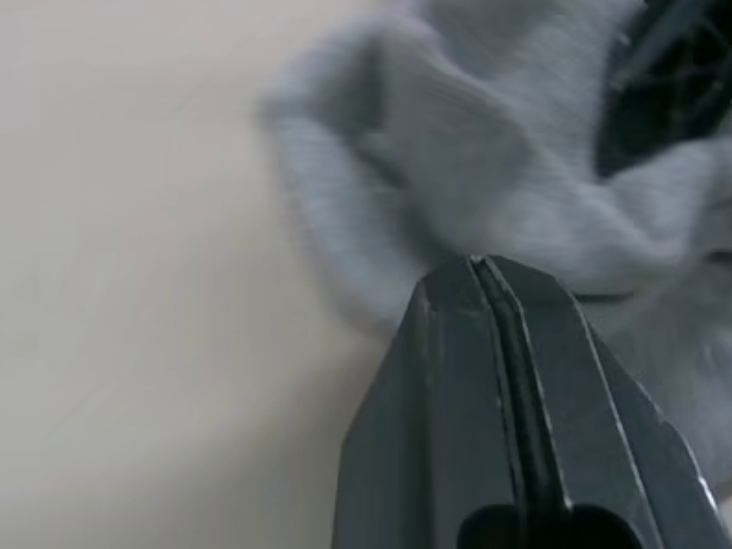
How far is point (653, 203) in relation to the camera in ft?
0.38

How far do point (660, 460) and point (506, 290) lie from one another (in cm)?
2.3

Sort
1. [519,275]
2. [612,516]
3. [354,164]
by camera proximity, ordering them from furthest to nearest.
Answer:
1. [354,164]
2. [519,275]
3. [612,516]

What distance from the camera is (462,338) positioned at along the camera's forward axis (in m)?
0.07

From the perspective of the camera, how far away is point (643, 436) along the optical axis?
0.06 m

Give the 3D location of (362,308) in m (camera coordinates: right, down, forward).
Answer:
(0.000, 0.005, 0.103)

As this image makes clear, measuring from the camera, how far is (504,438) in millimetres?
62

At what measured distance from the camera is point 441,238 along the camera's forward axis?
11.1 centimetres

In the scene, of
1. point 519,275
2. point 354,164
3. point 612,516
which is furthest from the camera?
point 354,164

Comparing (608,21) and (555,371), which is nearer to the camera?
(555,371)

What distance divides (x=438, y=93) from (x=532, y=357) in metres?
0.05

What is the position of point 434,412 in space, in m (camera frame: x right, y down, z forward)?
(0.006, 0.012, 0.063)

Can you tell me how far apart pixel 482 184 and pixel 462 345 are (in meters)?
0.04

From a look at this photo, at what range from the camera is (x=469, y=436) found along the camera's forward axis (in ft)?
0.20

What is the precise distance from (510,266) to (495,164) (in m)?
0.03

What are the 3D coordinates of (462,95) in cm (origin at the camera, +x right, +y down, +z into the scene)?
(1.5, -2.7, 10.8)

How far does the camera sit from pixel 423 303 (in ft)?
0.25

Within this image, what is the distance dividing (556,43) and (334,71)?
40mm

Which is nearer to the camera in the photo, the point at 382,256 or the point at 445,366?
the point at 445,366

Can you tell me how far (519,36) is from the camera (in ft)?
0.40

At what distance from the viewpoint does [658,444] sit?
0.210ft

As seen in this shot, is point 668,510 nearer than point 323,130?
Yes

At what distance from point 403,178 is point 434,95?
0.047 ft
